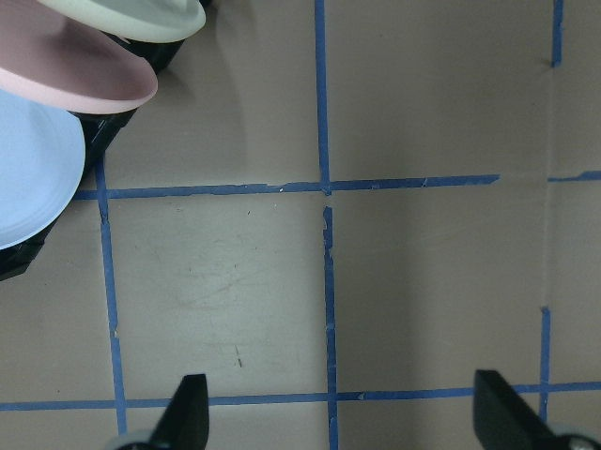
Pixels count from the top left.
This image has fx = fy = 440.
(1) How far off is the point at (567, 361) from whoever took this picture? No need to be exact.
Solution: 49 cm.
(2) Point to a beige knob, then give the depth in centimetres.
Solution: I can't see the beige knob here.
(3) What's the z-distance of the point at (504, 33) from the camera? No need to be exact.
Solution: 45 cm.
